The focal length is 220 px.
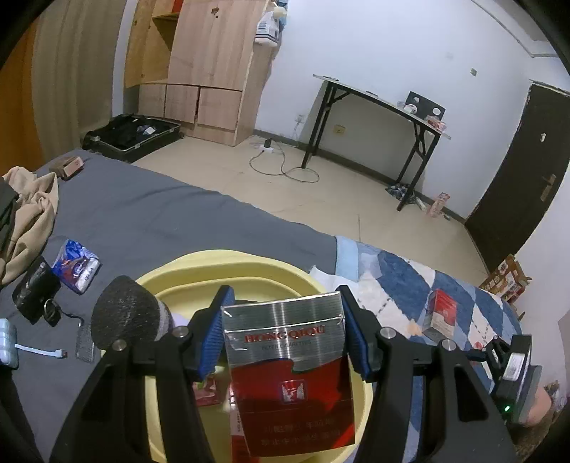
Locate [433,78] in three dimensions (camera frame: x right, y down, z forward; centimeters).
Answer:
(128.0, -134.5, 117.3)

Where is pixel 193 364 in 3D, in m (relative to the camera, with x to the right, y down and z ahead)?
(-0.031, 0.045, 0.064)

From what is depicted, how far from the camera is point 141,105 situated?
4.692 ft

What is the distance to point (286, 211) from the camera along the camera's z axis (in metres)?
1.18

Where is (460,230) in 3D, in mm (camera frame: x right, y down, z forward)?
(1866, -59, 1777)

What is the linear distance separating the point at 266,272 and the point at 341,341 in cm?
16.4

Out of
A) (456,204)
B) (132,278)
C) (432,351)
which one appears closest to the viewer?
(432,351)

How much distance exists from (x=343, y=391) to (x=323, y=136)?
199.1 centimetres

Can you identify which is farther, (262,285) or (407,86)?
(407,86)

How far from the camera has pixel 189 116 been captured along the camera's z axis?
1.48 m

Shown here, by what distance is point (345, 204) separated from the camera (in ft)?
4.60

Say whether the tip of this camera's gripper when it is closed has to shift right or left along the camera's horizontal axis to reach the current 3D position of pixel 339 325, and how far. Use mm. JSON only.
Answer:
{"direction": "right", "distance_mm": 26}

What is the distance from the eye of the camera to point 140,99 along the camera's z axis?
1393 millimetres

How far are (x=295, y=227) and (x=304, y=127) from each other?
173.6 centimetres

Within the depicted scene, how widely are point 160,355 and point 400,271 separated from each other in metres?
0.36

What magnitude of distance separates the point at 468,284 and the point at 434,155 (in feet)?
6.07

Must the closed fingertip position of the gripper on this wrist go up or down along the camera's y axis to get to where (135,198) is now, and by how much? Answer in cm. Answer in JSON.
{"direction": "up", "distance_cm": 9.6}

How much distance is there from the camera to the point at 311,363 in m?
0.09

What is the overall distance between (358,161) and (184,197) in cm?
185.8

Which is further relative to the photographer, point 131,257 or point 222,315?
point 131,257

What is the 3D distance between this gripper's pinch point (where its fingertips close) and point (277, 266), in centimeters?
12.0

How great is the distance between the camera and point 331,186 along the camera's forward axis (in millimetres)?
1528

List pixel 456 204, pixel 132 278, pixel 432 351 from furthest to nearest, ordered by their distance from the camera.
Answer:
1. pixel 456 204
2. pixel 132 278
3. pixel 432 351

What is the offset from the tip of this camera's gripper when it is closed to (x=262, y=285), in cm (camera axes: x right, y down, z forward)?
(-2.3, 2.1, 11.8)

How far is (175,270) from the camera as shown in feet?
0.69

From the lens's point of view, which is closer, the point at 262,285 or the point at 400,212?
the point at 262,285

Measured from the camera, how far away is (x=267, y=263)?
248 millimetres
